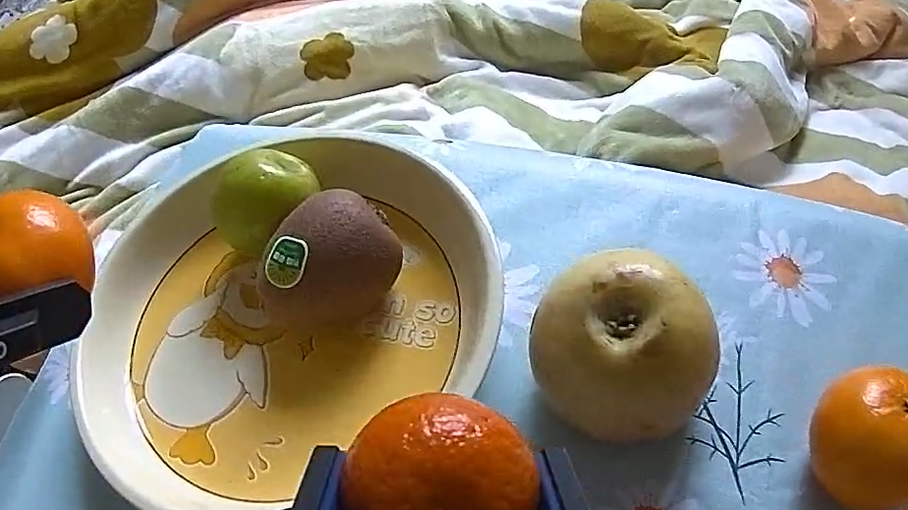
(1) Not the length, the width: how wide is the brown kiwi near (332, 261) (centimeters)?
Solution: Probably around 6.2 cm.
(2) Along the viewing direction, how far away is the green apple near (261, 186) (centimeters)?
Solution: It's roughly 25.8 cm from the lens.
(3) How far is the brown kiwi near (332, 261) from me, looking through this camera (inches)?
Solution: Roughly 9.3 in.
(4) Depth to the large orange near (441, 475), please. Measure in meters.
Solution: That's 0.098 m.
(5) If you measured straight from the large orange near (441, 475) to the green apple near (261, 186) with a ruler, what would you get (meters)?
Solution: Roughly 0.198 m in a straight line.
